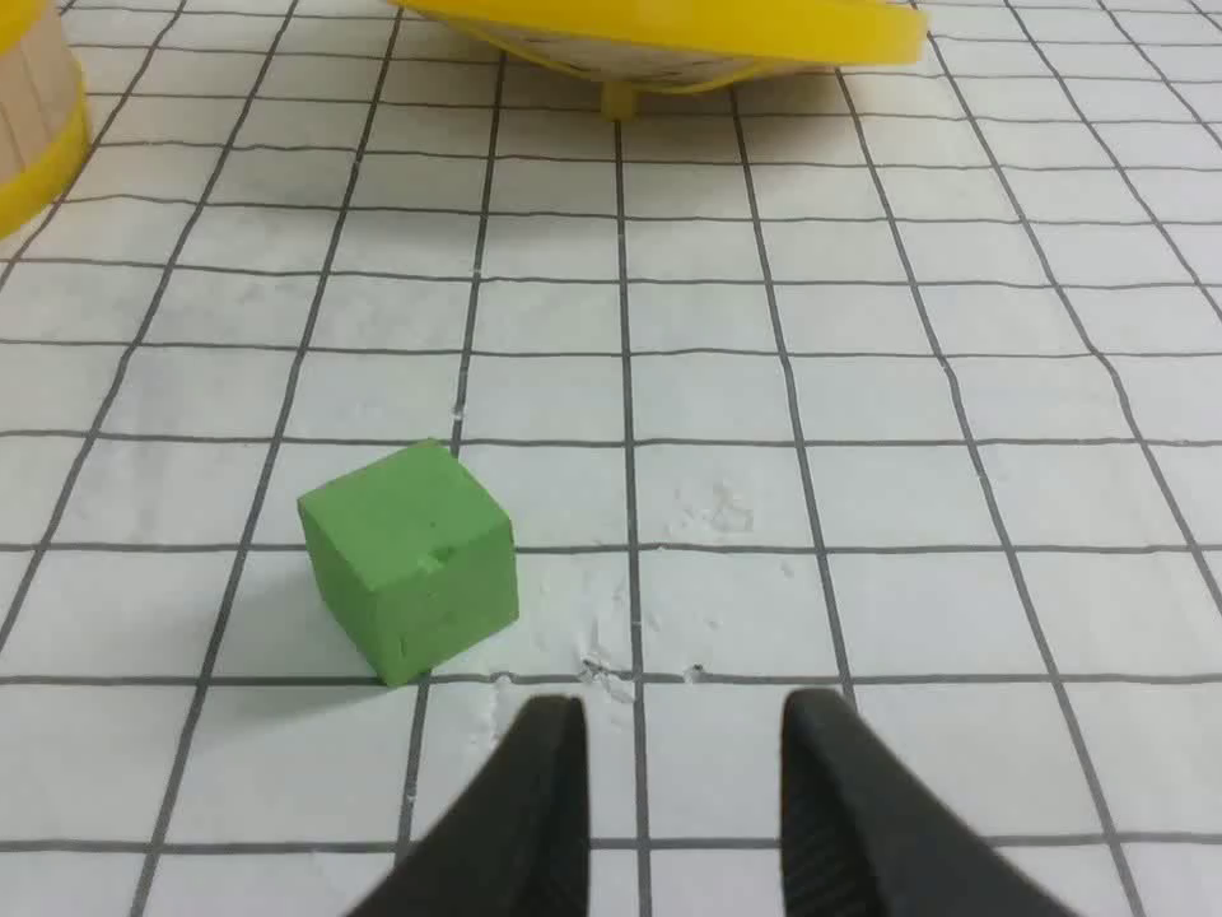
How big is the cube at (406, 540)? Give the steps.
Actual size ≈ 4.7 cm
Opposite edges: (369, 465), (461, 649)
Size in pixels = √((461 - 369)² + (649 - 465)²) = 206 px
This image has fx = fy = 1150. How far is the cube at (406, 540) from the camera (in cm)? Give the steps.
Depth = focal length · actual size / size in pixels = 1150 · 4.7 / 206 = 26.2 cm
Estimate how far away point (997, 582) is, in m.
0.295
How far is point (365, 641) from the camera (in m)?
0.258
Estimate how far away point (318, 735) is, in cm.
25.4
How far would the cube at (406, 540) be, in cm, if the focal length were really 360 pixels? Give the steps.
Depth = focal length · actual size / size in pixels = 360 · 4.7 / 206 = 8.2 cm
